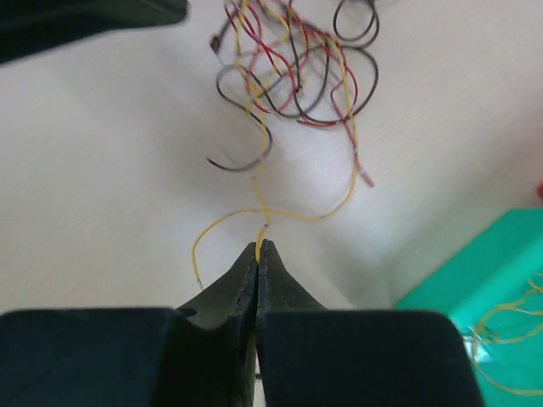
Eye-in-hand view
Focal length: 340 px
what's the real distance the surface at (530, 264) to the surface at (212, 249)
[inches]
Approximately 7.2in
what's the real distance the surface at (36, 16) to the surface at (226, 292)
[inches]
Approximately 3.9in
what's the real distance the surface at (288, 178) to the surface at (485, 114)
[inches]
Approximately 5.4in
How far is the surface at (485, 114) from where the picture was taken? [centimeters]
Approximately 22.0cm
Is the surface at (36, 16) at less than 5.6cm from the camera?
No
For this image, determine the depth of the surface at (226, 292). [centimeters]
Approximately 8.9cm
